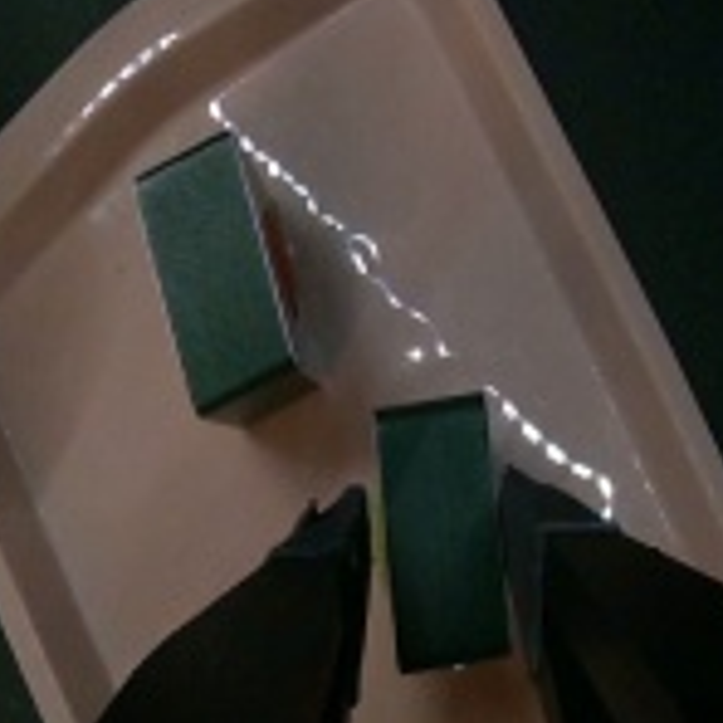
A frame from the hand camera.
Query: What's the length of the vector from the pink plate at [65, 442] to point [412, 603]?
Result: About 92 mm
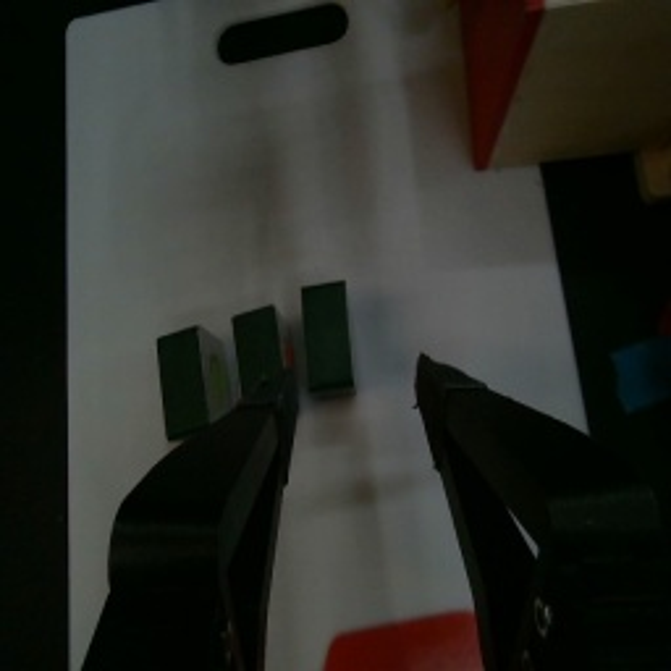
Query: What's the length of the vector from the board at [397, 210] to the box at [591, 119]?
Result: About 97 mm
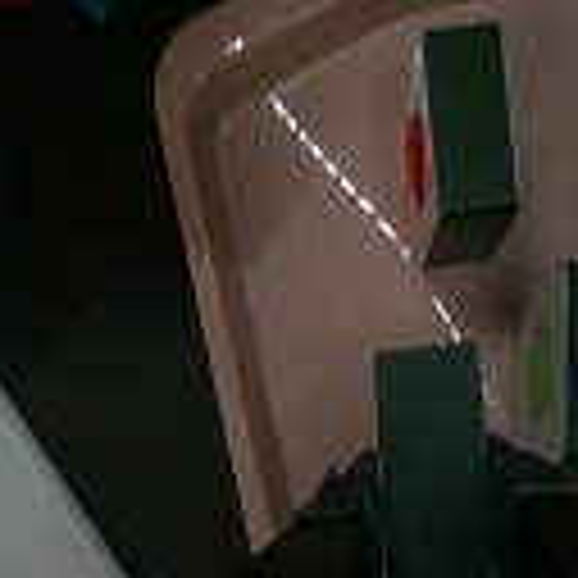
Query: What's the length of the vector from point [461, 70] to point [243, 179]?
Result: About 67 mm
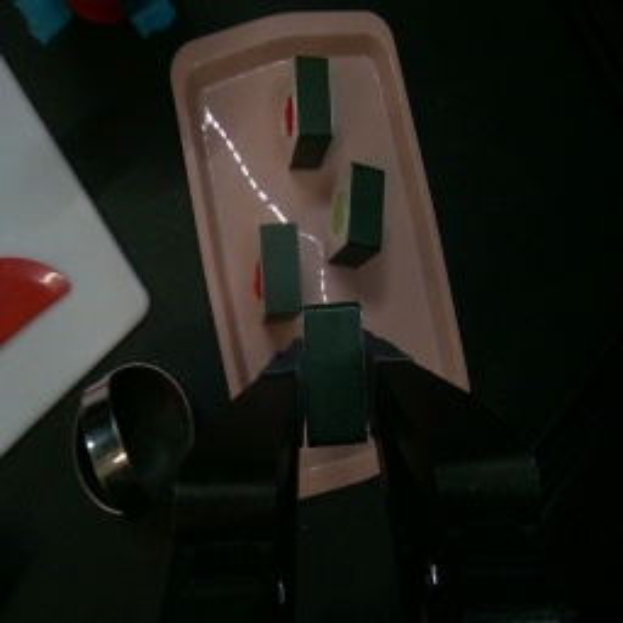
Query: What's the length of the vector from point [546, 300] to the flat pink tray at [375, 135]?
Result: About 154 mm
